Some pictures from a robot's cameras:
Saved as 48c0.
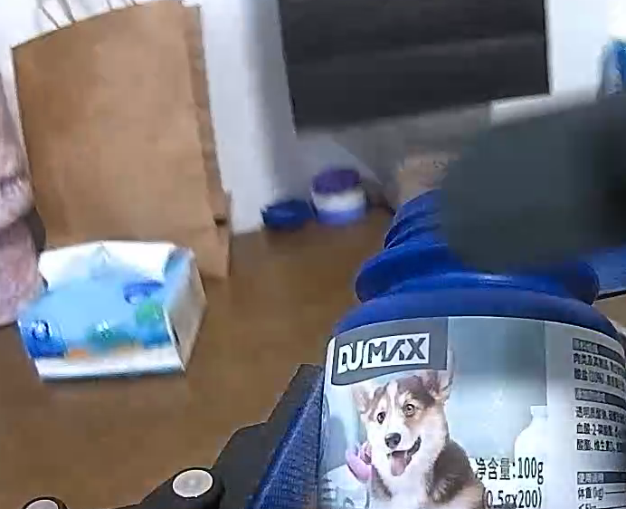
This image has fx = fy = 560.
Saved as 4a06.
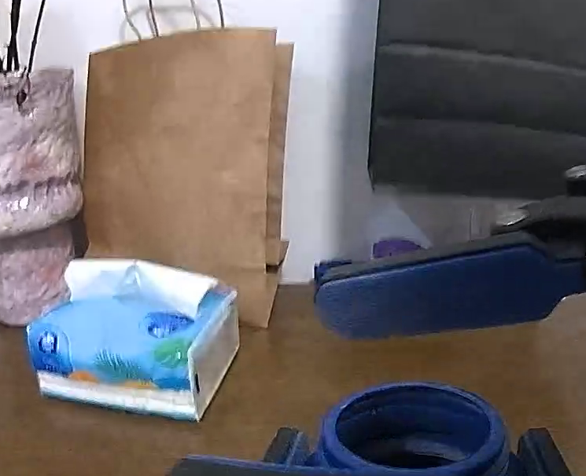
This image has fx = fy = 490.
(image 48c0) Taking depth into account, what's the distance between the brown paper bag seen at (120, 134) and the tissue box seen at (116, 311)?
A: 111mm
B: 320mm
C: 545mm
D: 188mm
D: 188mm
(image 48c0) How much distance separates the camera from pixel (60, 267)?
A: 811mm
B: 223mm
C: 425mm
C: 425mm
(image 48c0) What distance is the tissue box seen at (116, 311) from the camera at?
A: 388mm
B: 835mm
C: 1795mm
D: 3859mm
A: 388mm
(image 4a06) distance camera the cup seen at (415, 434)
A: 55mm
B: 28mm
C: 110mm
C: 110mm
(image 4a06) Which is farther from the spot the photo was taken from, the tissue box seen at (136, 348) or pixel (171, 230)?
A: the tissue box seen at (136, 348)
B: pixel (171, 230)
B: pixel (171, 230)
